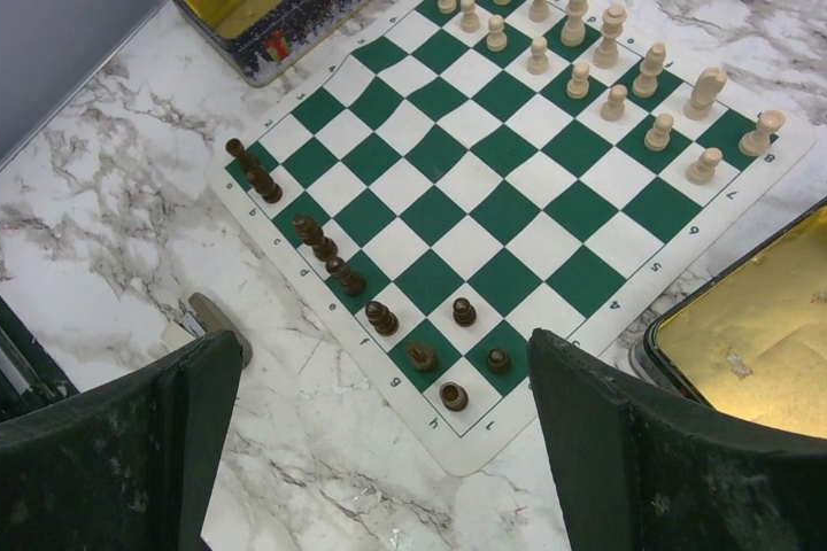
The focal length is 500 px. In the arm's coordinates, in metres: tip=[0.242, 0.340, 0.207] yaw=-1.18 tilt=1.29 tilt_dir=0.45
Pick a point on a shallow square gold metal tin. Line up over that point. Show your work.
Shallow square gold metal tin: pixel (766, 347)
Going straight down, the gripper lands at: (455, 422)
Offset right in the picture ≈ 0.188 m
Offset up in the picture ≈ 0.035 m
Picture right, in the arm's axes = (cos(yaw), sin(yaw)) = (cos(-1.18), sin(-1.18)) = (0.381, -0.925)
Picture up, in the arm's axes = (-sin(yaw), cos(yaw)) = (0.925, 0.381)
Move = offset right · picture right + offset up · picture up = 0.188 · (0.381, -0.925) + 0.035 · (0.925, 0.381) = (0.104, -0.161) m
Goal = tip + move = (0.242, 0.340) + (0.104, -0.161) = (0.346, 0.179) m
Distance to move = √(0.104² + (-0.161)²) = 0.192 m
Lined up before the move (within 0.02 m)? 0.192 ≥ 0.02, so no
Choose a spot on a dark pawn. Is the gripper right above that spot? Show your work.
Dark pawn: pixel (384, 321)
Going straight down, the gripper lands at: (455, 422)
Offset right in the picture ≈ -0.041 m
Offset up in the picture ≈ 0.063 m
Picture right, in the arm's axes = (cos(yaw), sin(yaw)) = (cos(-1.18), sin(-1.18)) = (0.381, -0.925)
Picture up, in the arm's axes = (-sin(yaw), cos(yaw)) = (0.925, 0.381)
Move = offset right · picture right + offset up · picture up = -0.041 · (0.381, -0.925) + 0.063 · (0.925, 0.381) = (0.043, 0.062) m
Goal = tip + move = (0.242, 0.340) + (0.043, 0.062) = (0.285, 0.402) m
Distance to move = √(0.043² + 0.062²) = 0.075 m
Lined up (within 0.02 m)? 0.075 ≥ 0.02, so no
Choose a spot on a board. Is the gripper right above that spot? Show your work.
Board: pixel (488, 198)
Going straight down, the gripper lands at: (455, 422)
Offset right in the picture ≈ 0.034 m
Offset up in the picture ≈ 0.157 m
Picture right, in the arm's axes = (cos(yaw), sin(yaw)) = (cos(-1.18), sin(-1.18)) = (0.381, -0.925)
Picture up, in the arm's axes = (-sin(yaw), cos(yaw)) = (0.925, 0.381)
Move = offset right · picture right + offset up · picture up = 0.034 · (0.381, -0.925) + 0.157 · (0.925, 0.381) = (0.158, 0.028) m
Goal = tip + move = (0.242, 0.340) + (0.158, 0.028) = (0.400, 0.368) m
Distance to move = √(0.158² + 0.028²) = 0.160 m
Lined up (within 0.02 m)? 0.160 ≥ 0.02, so no
